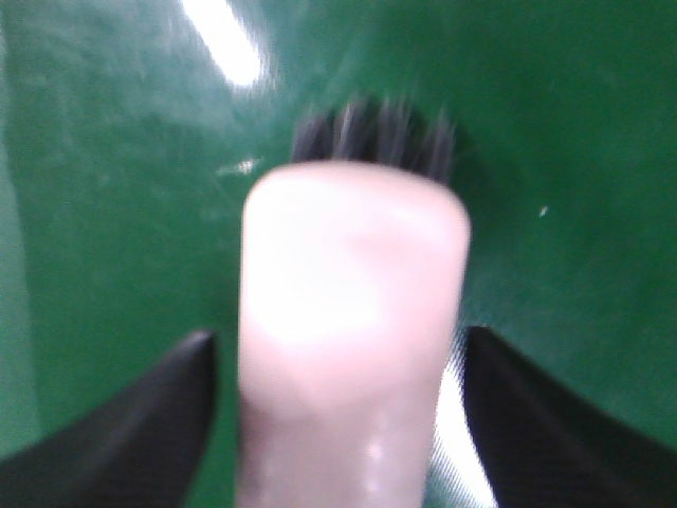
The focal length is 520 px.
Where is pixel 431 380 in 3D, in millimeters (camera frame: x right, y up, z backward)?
(18, -28, -102)

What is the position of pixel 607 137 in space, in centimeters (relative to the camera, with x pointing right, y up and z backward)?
(6.7, 2.5, -13.3)

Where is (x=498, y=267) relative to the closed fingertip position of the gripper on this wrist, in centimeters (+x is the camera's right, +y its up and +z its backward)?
(4.5, 2.2, -2.7)

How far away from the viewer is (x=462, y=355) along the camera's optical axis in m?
0.15

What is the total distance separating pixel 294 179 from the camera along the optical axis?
97mm

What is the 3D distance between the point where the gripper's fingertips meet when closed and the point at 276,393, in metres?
0.03

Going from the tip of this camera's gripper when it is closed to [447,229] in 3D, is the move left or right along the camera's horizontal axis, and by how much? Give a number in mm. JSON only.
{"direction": "right", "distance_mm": 20}

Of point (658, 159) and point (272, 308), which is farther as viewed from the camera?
point (658, 159)

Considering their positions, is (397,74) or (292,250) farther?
(397,74)

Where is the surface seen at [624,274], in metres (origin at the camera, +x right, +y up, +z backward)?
(0.077, -0.010, -0.143)

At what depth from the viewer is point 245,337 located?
0.10 m

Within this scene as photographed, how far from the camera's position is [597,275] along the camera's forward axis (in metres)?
0.14

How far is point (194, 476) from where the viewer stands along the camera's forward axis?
10.5 cm

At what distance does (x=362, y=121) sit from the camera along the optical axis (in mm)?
130

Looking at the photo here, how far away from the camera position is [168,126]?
14.0cm

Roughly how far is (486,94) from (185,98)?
0.08 metres

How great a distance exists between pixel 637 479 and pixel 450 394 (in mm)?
98

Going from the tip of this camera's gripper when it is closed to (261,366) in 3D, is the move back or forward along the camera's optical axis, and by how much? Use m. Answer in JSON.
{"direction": "back", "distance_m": 0.022}

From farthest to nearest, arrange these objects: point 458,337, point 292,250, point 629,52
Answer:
1. point 458,337
2. point 629,52
3. point 292,250

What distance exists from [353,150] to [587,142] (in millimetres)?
59

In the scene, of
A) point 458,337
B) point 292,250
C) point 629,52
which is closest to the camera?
point 292,250

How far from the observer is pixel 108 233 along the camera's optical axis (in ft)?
0.51

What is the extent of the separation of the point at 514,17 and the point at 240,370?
0.340ft

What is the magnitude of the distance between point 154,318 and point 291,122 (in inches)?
3.01

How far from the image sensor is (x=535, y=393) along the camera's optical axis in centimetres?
8.9

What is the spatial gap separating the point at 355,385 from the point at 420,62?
81 millimetres
